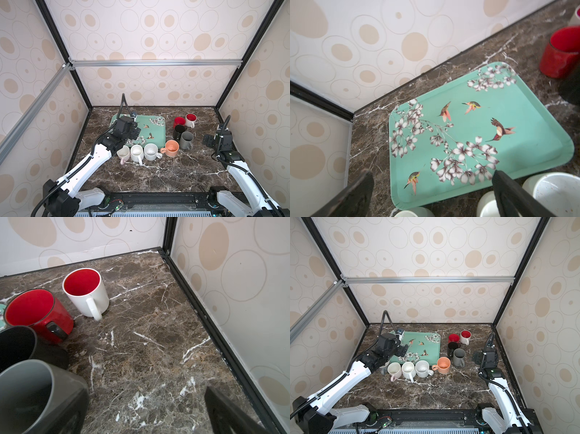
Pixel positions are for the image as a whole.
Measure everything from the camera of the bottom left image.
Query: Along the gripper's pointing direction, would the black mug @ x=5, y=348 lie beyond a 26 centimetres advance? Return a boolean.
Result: false
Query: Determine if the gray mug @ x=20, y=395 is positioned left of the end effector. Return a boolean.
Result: true
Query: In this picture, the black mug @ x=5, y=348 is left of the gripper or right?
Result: left
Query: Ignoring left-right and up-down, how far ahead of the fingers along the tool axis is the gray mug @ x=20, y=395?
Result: approximately 55 millimetres
